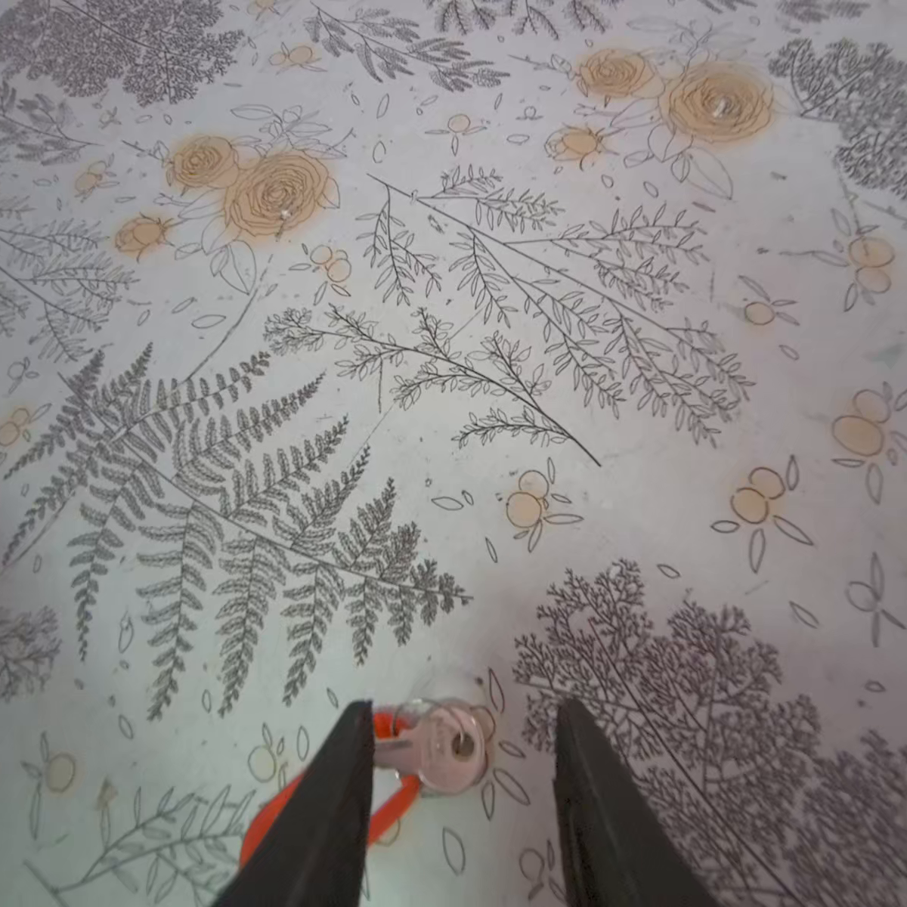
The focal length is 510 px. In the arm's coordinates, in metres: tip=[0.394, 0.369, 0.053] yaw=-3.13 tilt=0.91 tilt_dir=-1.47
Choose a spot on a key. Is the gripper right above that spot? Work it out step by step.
Key: pixel (447, 754)
Going straight down, the gripper lands at: (475, 722)
Error right in the image ≈ -0.007 m
Error up in the image ≈ -0.007 m
Image right, in the arm's axes = (cos(yaw), sin(yaw)) = (cos(-3.13), sin(-3.13)) = (-1.000, -0.012)
Image up, in the arm's axes = (-sin(yaw), cos(yaw)) = (0.012, -1.000)
Move = error right * image right + error up * image up = -0.007 * (-1.000, -0.012) + (-0.007) * (0.012, -1.000) = (0.007, 0.007) m
Target = tip + move = (0.394, 0.369) + (0.007, 0.007) = (0.401, 0.376) m
Distance to move = sqrt(0.007^2 + 0.007^2) = 0.010 m
Lined up (within 0.02 m)? 0.010 < 0.02, so yes
